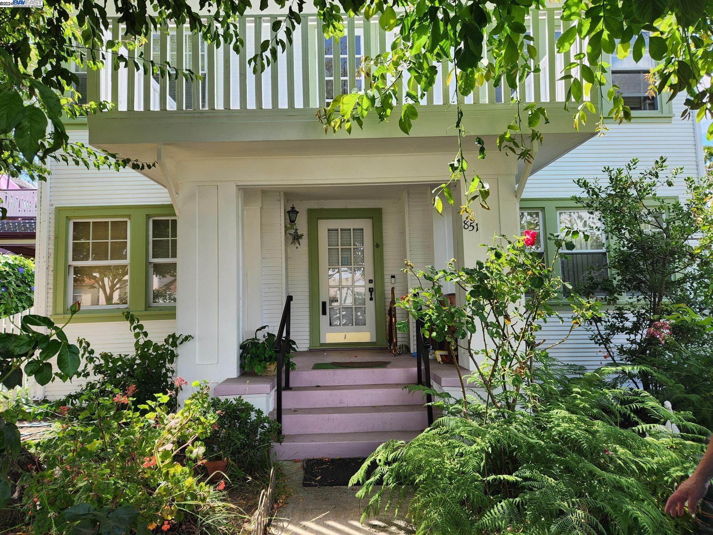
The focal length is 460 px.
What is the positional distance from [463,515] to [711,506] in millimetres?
1135

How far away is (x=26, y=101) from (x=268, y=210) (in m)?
3.27

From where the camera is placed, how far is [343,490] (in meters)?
3.90

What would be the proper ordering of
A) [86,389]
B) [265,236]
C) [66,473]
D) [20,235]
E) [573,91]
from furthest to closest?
[20,235]
[265,236]
[86,389]
[66,473]
[573,91]

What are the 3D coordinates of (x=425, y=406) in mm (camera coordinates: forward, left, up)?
(4965, -738, -1494)

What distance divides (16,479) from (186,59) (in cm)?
431

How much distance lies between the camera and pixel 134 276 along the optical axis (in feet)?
24.8

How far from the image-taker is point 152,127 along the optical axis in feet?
15.9

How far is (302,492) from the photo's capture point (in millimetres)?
3895

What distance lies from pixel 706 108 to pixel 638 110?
6.51 meters

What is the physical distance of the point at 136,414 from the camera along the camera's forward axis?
3.14m

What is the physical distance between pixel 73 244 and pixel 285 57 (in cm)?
472

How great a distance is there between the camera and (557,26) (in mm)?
5441

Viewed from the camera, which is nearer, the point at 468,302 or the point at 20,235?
the point at 468,302

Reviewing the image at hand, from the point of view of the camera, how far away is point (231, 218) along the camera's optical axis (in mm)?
5344

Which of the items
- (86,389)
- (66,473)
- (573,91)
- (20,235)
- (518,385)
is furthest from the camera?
(20,235)

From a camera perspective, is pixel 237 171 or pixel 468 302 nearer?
pixel 468 302

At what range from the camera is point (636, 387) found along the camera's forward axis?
5.84 metres

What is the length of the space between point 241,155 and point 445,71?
2.47 metres

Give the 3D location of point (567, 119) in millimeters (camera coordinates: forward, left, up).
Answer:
(4840, -2208, 1550)

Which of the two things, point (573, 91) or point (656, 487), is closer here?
point (573, 91)

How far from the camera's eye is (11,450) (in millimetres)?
1016

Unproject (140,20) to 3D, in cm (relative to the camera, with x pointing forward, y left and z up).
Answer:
(279, 131, 149)
